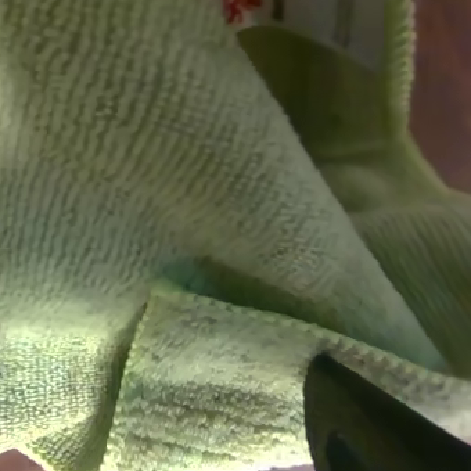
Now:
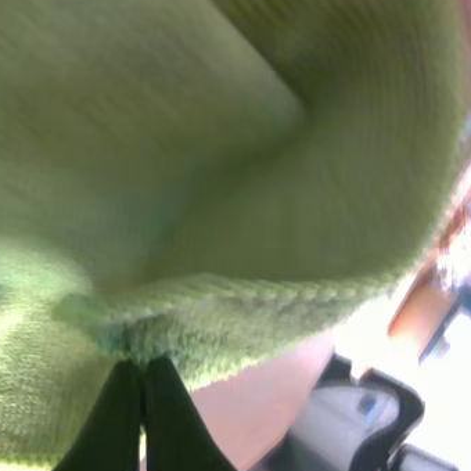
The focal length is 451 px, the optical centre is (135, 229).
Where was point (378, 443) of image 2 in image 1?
out of view
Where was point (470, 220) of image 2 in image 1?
out of view
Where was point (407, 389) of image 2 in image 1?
out of view
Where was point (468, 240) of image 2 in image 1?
out of view
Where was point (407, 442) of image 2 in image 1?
out of view
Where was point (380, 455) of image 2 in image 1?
out of view
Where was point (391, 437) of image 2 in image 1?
out of view
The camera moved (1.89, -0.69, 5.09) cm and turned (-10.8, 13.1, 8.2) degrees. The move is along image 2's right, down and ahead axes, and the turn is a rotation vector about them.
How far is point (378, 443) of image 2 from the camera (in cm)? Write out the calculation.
In image 1: out of view, so can't triangulate
Depth ≈ 141.8 cm
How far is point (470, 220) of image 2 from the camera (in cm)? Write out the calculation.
In image 1: out of view, so can't triangulate
Depth ≈ 84.5 cm
